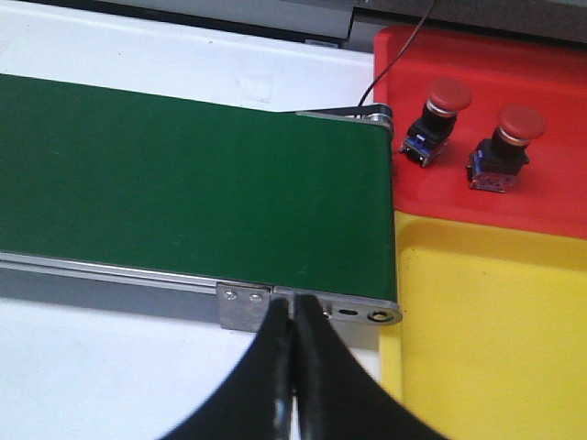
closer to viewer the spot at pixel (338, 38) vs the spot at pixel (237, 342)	spot at pixel (237, 342)
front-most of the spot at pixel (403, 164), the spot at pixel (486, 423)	spot at pixel (486, 423)
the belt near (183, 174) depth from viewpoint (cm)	31.2
